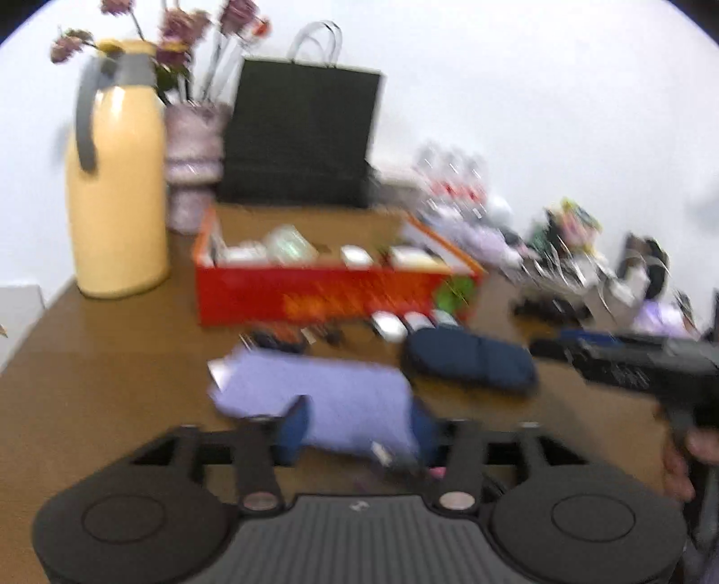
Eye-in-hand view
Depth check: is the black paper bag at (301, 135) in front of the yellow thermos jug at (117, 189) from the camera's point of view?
No.
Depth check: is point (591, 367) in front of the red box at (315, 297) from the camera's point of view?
Yes.
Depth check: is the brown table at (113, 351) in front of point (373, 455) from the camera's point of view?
No.
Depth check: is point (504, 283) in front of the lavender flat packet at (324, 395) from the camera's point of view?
No.
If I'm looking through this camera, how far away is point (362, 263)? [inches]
I'd say 19.1in.
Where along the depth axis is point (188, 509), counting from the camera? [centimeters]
It's roughly 5.2cm from the lens.
